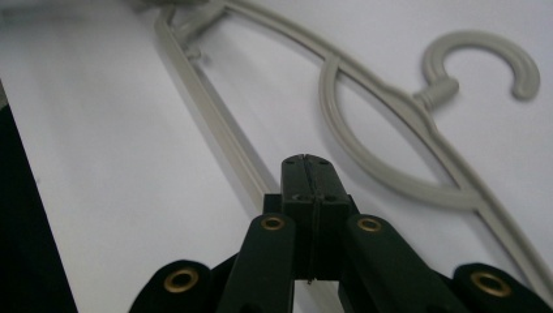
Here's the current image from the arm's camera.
How far from the camera would you say the point at [377, 99] is?
[A] 7in
[B] 32in
[C] 3in
[D] 15in
Answer: [A] 7in
How far from the camera would you say the point at [424, 210] is?
[A] 8in
[B] 15in
[C] 6in
[D] 11in
Answer: [C] 6in
How far from the camera would you say the point at [252, 37] is?
[A] 8in
[B] 12in
Answer: [A] 8in
How far from the camera would you say the point at [307, 222] is?
[A] 3in
[B] 14in
[C] 6in
Answer: [A] 3in
How far from the camera would you say the point at [127, 215] is?
[A] 6in
[B] 13in
Answer: [A] 6in
How far from the camera would you say the point at [337, 240] is?
[A] 3in
[B] 5in
[C] 8in
[D] 2in
Answer: [A] 3in
How far away from the viewer does the point at [320, 77] sit?
[A] 7in
[B] 4in
Answer: [A] 7in
